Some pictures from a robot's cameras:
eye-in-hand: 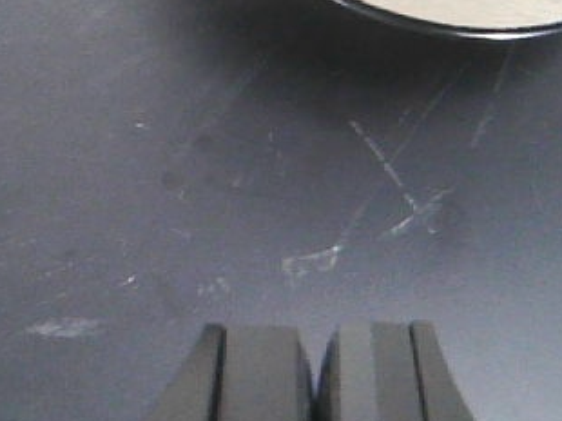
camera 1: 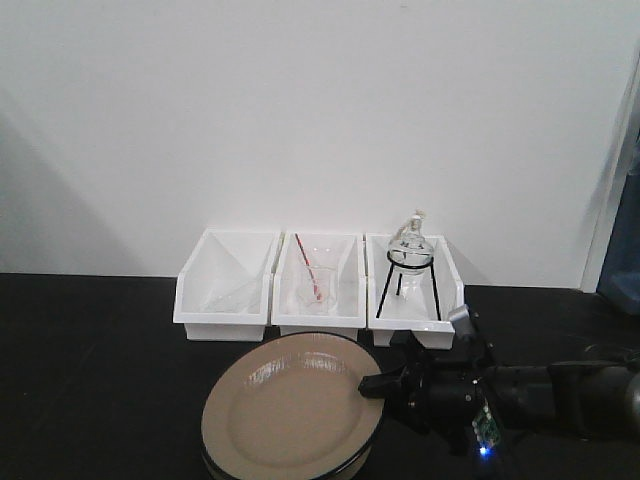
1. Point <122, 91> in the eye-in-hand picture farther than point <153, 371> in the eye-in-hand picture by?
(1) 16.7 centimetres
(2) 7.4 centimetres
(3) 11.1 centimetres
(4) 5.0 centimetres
4
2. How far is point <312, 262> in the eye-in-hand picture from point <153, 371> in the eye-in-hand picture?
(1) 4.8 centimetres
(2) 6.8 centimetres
2
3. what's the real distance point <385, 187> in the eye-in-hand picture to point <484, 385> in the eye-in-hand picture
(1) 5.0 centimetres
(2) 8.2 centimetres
2
